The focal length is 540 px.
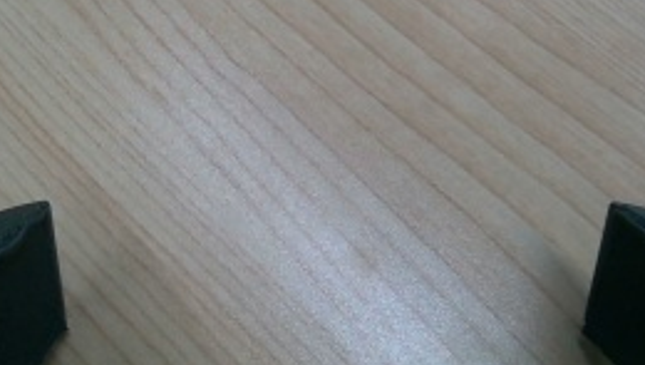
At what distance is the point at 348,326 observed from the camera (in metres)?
0.097

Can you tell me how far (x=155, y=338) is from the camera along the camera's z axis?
0.304ft

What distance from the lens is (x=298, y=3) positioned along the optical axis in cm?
13.1

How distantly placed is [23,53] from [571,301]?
0.413 feet

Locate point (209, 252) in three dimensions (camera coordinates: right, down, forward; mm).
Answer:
(-22, 13, 101)

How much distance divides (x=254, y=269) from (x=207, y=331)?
0.014m

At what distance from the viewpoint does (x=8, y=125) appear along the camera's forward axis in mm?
109

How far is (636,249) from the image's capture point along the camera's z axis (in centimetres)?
7.8

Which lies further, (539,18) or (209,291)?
(539,18)

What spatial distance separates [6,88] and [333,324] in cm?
8.7

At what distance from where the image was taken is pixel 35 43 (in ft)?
0.393

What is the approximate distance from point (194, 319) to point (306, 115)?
48 mm

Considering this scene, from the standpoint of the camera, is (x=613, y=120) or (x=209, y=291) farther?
(x=613, y=120)

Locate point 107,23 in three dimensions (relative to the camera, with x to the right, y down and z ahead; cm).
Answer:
(-5.1, -3.8, 12.4)

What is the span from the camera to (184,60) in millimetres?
121

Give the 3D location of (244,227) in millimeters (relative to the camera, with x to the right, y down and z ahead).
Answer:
(-15, 9, 104)

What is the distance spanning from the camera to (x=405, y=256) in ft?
0.340

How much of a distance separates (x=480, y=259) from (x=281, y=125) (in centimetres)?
4.8

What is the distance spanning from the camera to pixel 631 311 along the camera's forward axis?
0.080 metres

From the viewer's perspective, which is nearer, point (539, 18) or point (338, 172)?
point (338, 172)
